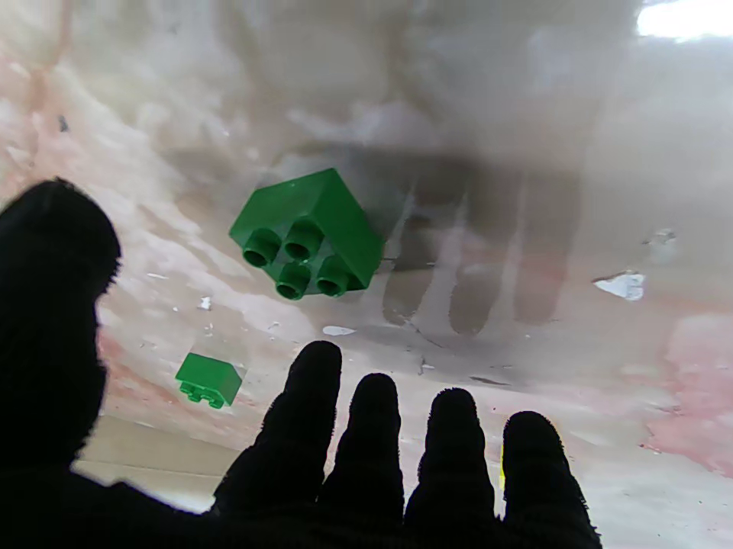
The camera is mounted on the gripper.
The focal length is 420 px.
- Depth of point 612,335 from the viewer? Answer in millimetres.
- About 148 millimetres.
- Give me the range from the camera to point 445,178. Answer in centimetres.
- About 11.1 centimetres.
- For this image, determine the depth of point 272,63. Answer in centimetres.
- About 9.6 centimetres.
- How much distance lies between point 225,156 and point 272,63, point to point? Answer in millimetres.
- About 36 millimetres.
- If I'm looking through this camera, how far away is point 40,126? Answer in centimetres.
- About 12.9 centimetres.
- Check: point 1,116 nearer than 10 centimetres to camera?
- No.
